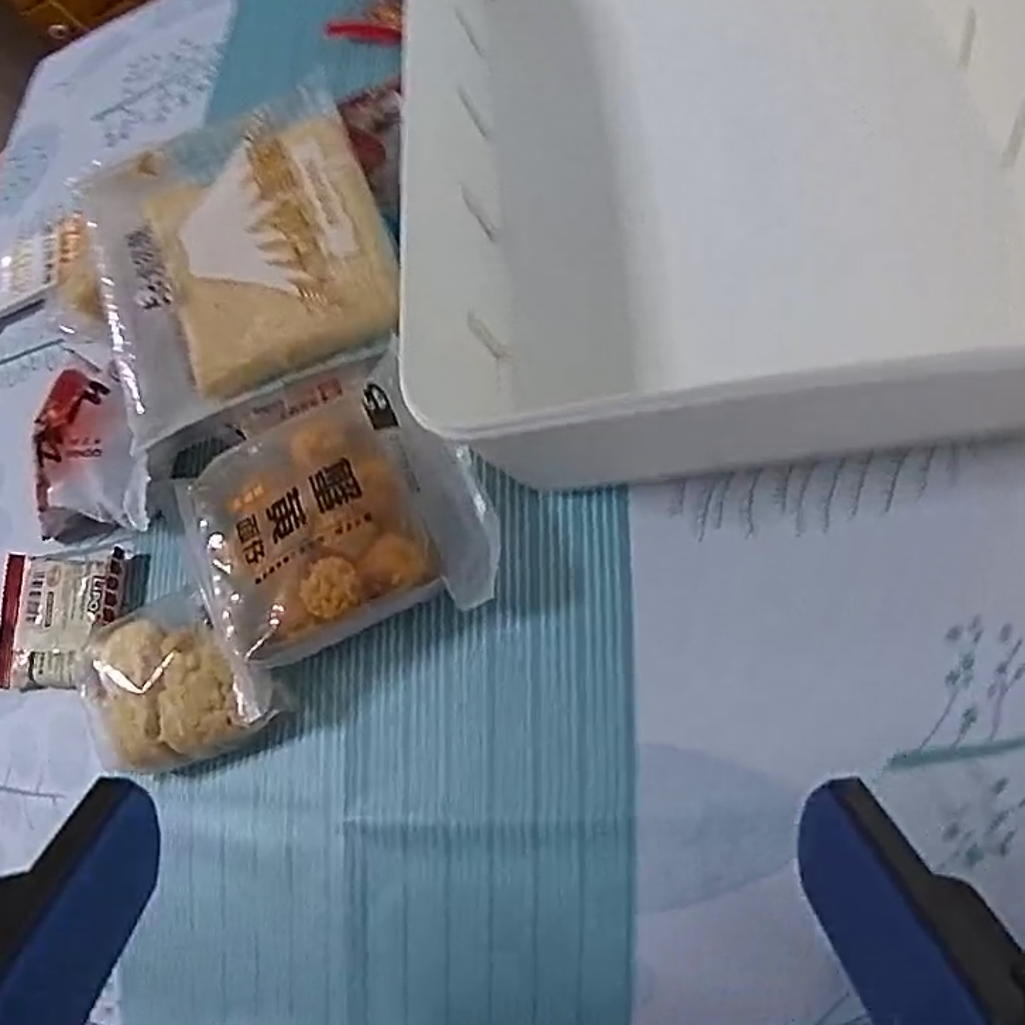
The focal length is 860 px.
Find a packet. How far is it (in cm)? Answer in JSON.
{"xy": [338, 520], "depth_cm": 31.1}
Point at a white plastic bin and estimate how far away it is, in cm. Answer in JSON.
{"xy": [761, 163], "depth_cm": 33.1}
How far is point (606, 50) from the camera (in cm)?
37.1
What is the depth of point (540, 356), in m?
0.342
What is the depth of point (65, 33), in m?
1.220
